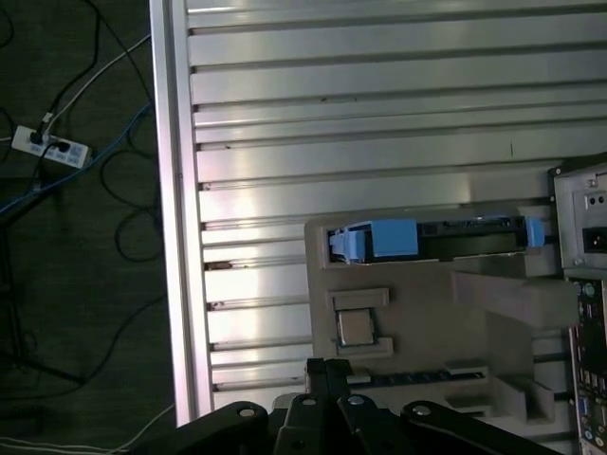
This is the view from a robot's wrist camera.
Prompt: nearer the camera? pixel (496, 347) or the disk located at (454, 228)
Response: The disk located at (454, 228) is nearer the lens.

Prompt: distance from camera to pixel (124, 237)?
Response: 1.194 meters, roughly.

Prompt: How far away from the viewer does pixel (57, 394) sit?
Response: I'd say 1.168 meters.

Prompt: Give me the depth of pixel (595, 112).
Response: Roughly 0.388 meters from the viewpoint.

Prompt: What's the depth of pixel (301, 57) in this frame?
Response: About 0.384 meters from the camera.

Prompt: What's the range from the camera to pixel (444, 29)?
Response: About 0.389 meters from the camera.

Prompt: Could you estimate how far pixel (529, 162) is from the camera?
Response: 0.385 meters.

